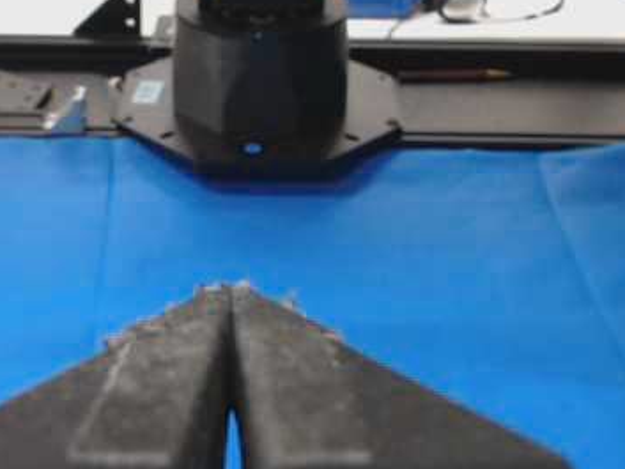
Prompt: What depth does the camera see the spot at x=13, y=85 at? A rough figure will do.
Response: 86 centimeters

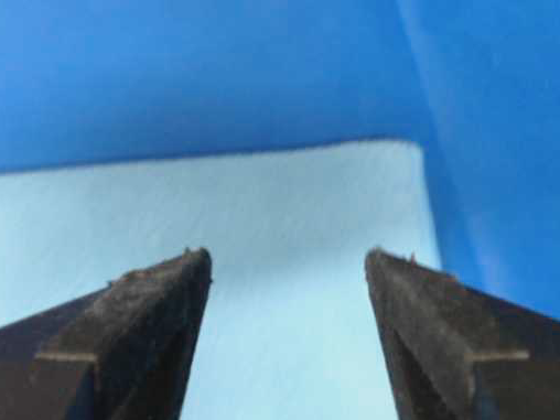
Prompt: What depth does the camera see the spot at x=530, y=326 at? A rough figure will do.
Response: 10 centimeters

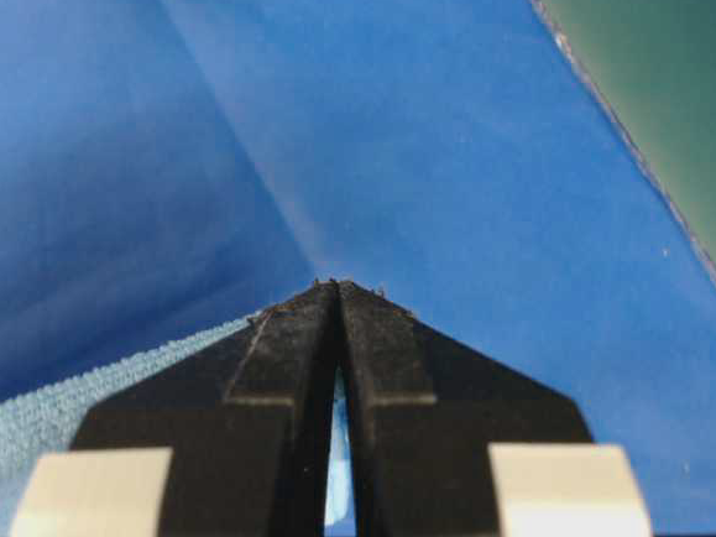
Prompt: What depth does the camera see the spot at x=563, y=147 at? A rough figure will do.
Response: 36 centimeters

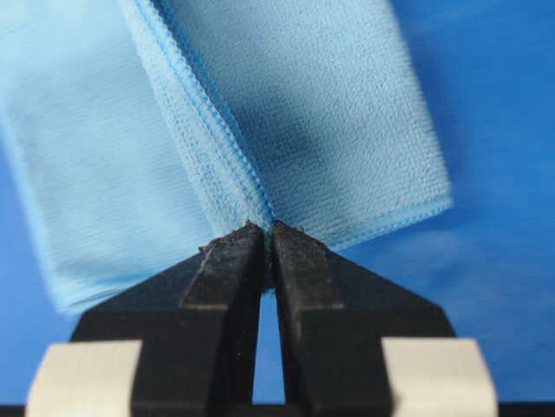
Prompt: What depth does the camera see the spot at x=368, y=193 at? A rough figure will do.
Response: 20 centimeters

